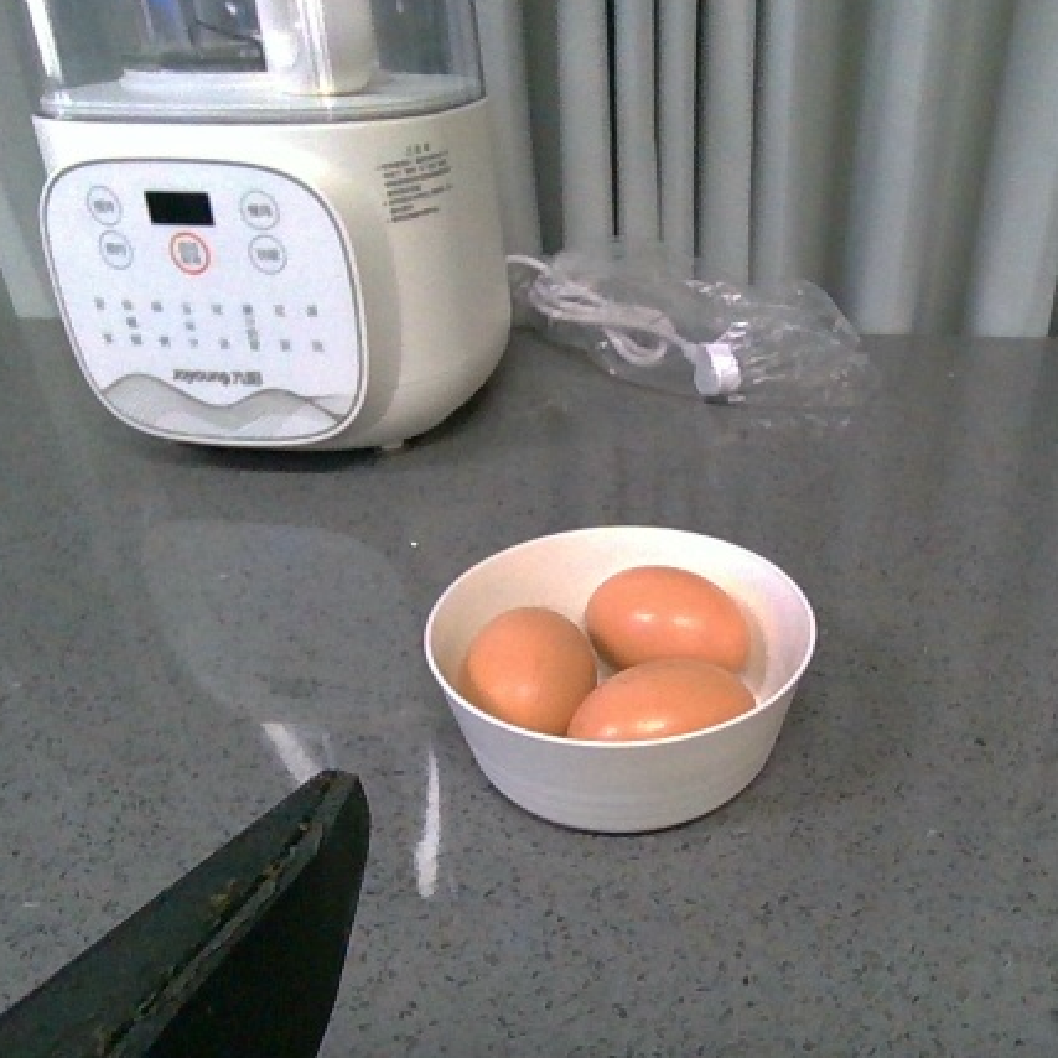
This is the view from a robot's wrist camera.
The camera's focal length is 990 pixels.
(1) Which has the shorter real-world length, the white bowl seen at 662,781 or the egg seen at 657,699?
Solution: The egg
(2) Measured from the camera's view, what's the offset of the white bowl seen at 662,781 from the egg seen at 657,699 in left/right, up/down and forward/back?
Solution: Right 0.001 m; down 0.022 m; back 0.008 m
